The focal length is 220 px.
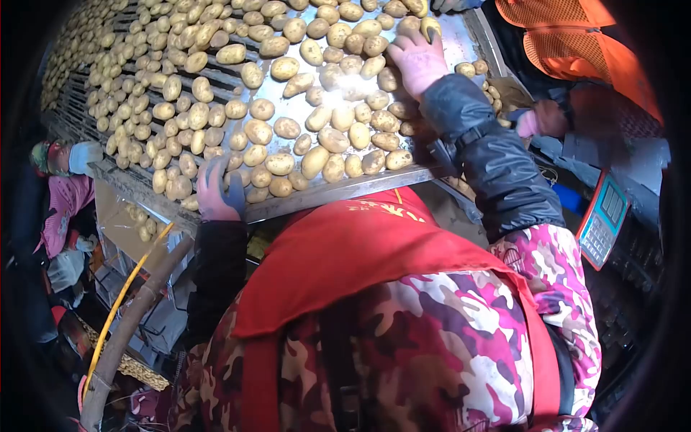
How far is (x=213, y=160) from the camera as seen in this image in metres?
0.324

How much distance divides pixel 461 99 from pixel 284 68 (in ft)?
0.921

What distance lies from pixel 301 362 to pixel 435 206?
124.3 cm

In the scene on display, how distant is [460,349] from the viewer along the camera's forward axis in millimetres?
87

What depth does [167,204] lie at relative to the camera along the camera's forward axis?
38.6 cm

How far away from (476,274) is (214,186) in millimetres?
362

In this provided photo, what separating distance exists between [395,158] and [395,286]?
0.309 m

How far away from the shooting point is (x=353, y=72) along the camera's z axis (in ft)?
1.066

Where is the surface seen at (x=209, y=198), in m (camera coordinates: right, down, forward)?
(-0.209, -0.034, 0.312)

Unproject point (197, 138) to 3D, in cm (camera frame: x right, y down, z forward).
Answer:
(-27.6, -15.9, 34.8)

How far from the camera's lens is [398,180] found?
1.288 feet

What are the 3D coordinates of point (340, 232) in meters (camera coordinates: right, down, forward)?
(0.001, 0.012, 0.208)

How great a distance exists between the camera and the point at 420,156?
38.5 cm

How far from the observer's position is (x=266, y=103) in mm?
336

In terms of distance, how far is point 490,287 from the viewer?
124 millimetres

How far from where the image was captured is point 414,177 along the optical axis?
39.1 centimetres
